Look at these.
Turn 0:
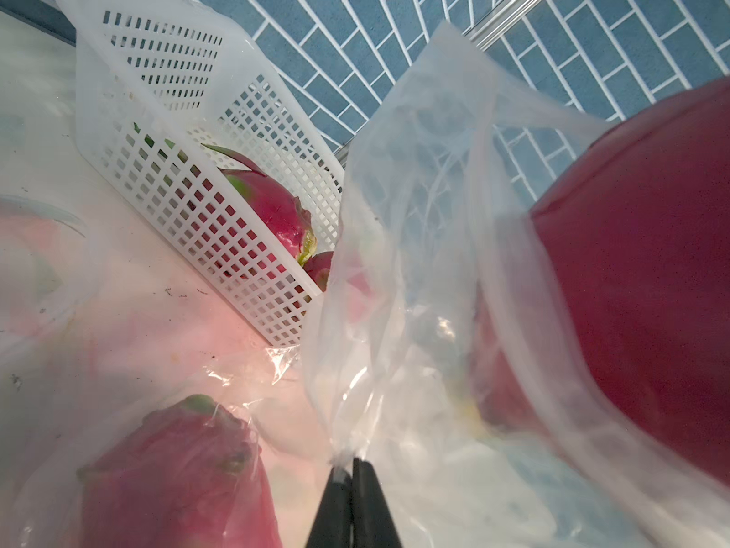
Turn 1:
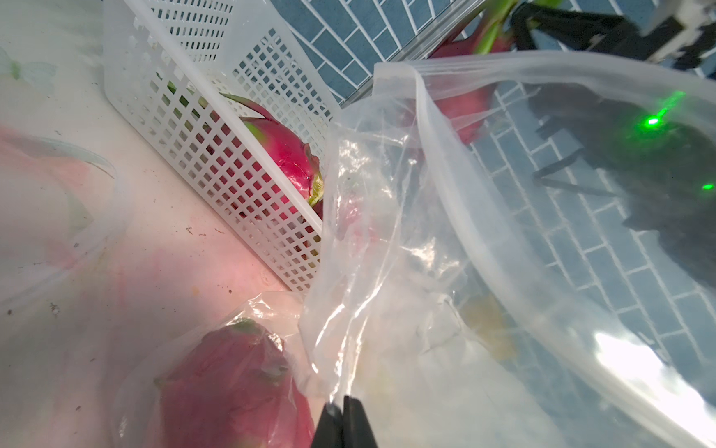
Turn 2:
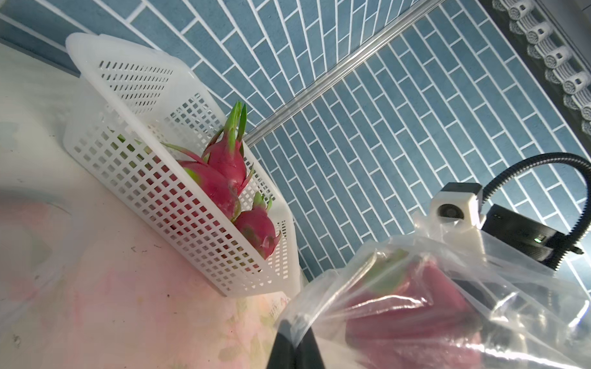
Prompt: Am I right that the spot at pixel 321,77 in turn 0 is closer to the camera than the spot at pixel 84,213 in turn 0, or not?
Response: No.

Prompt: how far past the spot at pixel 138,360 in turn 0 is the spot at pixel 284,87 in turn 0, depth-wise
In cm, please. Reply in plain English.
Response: From the camera, the spot at pixel 284,87 in turn 0 is more distant than the spot at pixel 138,360 in turn 0 by 19.1 cm.

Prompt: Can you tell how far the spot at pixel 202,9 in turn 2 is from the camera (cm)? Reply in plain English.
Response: The scene depth at the spot at pixel 202,9 in turn 2 is 35.1 cm.

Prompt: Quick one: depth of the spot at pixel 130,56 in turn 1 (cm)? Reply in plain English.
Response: The scene depth at the spot at pixel 130,56 in turn 1 is 19.5 cm.

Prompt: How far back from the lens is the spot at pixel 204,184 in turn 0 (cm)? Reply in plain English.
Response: The spot at pixel 204,184 in turn 0 lies at roughly 21.2 cm from the camera.

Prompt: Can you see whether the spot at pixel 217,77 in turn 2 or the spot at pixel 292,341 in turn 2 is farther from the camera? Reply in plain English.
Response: When the spot at pixel 217,77 in turn 2 and the spot at pixel 292,341 in turn 2 are compared by camera distance, the farther is the spot at pixel 217,77 in turn 2.

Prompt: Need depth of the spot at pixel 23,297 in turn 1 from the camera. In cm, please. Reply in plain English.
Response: The spot at pixel 23,297 in turn 1 lies at roughly 13.7 cm from the camera.

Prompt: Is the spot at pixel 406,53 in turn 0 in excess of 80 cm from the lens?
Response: No.

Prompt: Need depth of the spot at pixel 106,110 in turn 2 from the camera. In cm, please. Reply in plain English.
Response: The spot at pixel 106,110 in turn 2 sits 19.3 cm from the camera.

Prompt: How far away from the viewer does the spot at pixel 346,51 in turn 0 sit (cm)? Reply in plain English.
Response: The depth of the spot at pixel 346,51 in turn 0 is 50.2 cm.

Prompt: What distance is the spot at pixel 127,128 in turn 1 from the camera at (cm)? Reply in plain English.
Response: The z-distance from the camera to the spot at pixel 127,128 in turn 1 is 23.7 cm.

